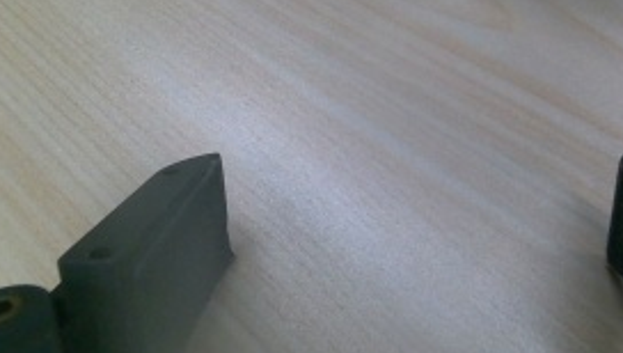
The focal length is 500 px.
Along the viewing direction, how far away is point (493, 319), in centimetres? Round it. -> about 10cm
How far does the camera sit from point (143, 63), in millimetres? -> about 132mm
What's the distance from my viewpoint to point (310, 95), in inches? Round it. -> about 5in
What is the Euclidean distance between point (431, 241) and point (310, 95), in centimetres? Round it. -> about 5cm
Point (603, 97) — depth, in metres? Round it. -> about 0.11m
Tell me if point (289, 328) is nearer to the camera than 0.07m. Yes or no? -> no
